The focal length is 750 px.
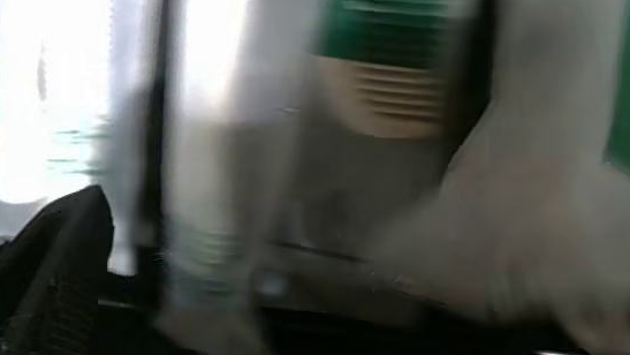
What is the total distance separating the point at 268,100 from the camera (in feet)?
0.491

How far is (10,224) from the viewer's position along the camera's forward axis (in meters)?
0.169

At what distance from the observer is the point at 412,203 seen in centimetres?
16.3

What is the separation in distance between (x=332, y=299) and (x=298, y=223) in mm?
21

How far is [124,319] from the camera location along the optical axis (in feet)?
0.595

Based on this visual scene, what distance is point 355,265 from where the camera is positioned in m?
0.171

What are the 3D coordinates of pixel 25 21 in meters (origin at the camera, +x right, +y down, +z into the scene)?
(-0.059, -0.031, 0.154)

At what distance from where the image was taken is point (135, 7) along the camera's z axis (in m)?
0.156

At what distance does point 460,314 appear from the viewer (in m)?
0.169

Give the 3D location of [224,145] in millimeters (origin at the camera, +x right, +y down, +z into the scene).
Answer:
(-18, -6, 152)

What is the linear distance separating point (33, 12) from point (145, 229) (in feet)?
0.174

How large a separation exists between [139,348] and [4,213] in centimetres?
4.4

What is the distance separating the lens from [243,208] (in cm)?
15.6

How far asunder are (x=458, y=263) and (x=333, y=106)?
4.3cm

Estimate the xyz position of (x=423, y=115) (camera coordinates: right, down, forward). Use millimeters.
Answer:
(22, -12, 155)

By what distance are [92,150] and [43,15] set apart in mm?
29

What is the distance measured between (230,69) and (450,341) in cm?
8.0

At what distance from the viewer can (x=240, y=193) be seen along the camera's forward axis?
6.08 inches
